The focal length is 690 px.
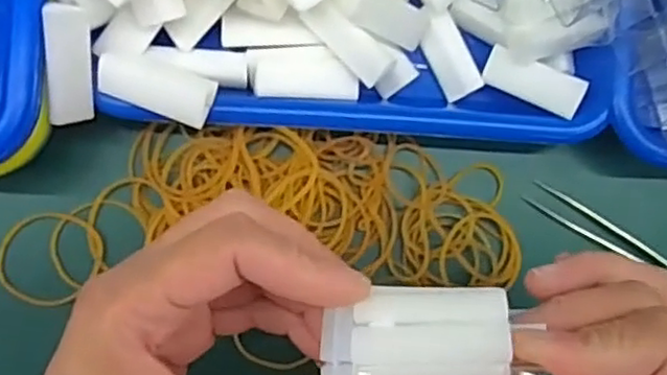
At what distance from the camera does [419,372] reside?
19.6 centimetres

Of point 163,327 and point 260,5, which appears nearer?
point 163,327

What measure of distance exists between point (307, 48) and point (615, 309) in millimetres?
174

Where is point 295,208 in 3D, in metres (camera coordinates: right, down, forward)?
(-0.017, 0.009, 0.312)

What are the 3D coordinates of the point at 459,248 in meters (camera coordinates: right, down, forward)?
(0.059, 0.028, 0.320)

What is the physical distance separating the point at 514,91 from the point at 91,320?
206 millimetres

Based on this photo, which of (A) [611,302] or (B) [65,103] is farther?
(B) [65,103]

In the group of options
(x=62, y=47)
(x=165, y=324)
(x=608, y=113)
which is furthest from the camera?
(x=608, y=113)

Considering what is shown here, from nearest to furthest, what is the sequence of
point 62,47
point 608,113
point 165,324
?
point 165,324 < point 62,47 < point 608,113

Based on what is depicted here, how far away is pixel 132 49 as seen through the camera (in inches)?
11.77

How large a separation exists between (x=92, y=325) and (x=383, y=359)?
0.269 ft

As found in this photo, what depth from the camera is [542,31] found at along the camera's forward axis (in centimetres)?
29.2

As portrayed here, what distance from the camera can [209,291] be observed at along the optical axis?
0.649ft

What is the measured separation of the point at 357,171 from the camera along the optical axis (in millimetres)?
323

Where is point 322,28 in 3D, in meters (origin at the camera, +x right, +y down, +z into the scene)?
(-0.005, -0.069, 0.302)

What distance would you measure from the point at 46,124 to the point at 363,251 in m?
0.146

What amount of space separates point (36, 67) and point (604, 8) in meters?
0.232

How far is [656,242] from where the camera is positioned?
0.333 metres

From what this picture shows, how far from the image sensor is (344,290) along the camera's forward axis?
0.651 ft

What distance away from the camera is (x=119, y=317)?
0.194 meters

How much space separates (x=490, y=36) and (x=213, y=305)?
17.3 cm

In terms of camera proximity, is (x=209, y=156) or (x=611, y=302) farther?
(x=209, y=156)

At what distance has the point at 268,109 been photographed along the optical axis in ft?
0.991
